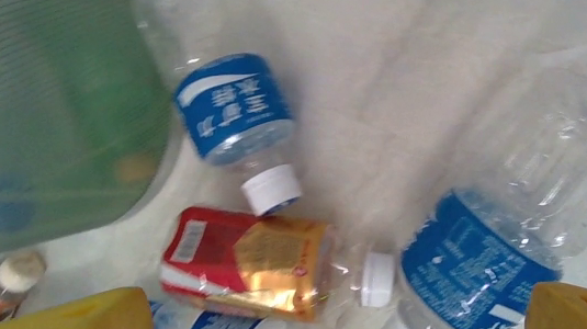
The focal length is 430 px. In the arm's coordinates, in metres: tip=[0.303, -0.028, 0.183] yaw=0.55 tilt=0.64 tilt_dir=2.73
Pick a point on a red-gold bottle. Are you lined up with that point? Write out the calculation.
Red-gold bottle: at (249, 261)
Going straight down, the gripper lands at: (433, 234)
Error right in the image ≈ -0.099 m
Error up in the image ≈ -0.019 m
Image right, in the arm's axes = (cos(yaw), sin(yaw)) = (cos(0.55), sin(0.55)) = (0.853, 0.523)
Image up, in the arm's axes = (-sin(yaw), cos(yaw)) = (-0.523, 0.853)
Move = error right * image right + error up * image up = -0.099 * (0.853, 0.523) + (-0.019) * (-0.523, 0.853) = (-0.075, -0.068) m
Goal = tip + move = (0.303, -0.028) + (-0.075, -0.068) = (0.228, -0.096) m
Length of the move = sqrt((-0.075)^2 + (-0.068)^2) = 0.101 m
Lined up (within 0.02 m)? 0.101 >= 0.02, so no
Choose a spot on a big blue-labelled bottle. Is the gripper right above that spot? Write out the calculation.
Big blue-labelled bottle: at (500, 250)
Going straight down, the gripper lands at: (433, 234)
Error right in the image ≈ 0.029 m
Error up in the image ≈ -0.004 m
Image right, in the arm's axes = (cos(yaw), sin(yaw)) = (cos(0.55), sin(0.55)) = (0.853, 0.523)
Image up, in the arm's axes = (-sin(yaw), cos(yaw)) = (-0.523, 0.853)
Move = error right * image right + error up * image up = 0.029 * (0.853, 0.523) + (-0.004) * (-0.523, 0.853) = (0.027, 0.012) m
Goal = tip + move = (0.303, -0.028) + (0.027, 0.012) = (0.330, -0.016) m
Length of the move = sqrt(0.027^2 + 0.012^2) = 0.030 m
Lined up (within 0.02 m)? 0.030 >= 0.02, so no
